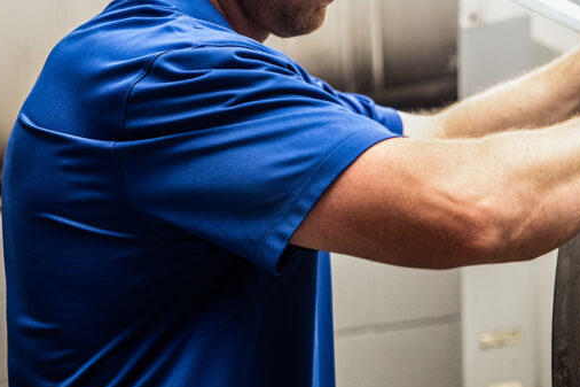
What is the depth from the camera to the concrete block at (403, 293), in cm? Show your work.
Edges: (332, 291), (459, 291)
Actual size across the view ~ 35.1 cm
Apparent size = 459 - 332 = 127 px
Focal length ~ 1170 px
Distance from the camera = focal length * actual size / apparent size = 1170 * 35.1 / 127 = 323.4 cm
